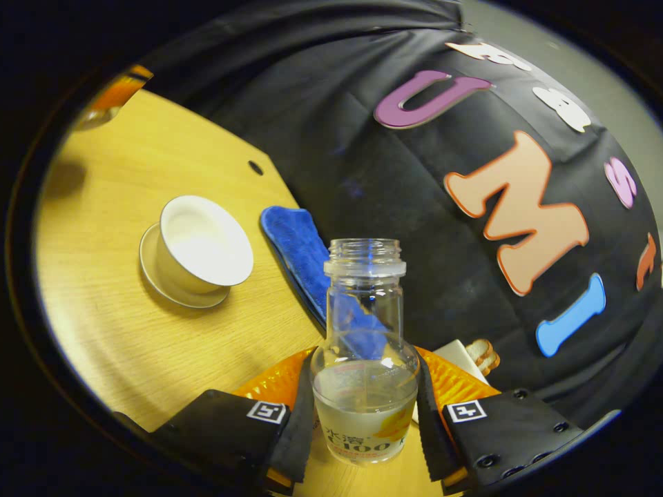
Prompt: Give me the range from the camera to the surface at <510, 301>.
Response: 17.6 inches

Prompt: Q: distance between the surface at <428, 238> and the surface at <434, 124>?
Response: 14.4 inches

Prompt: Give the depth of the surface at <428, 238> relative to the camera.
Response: 21.5 inches

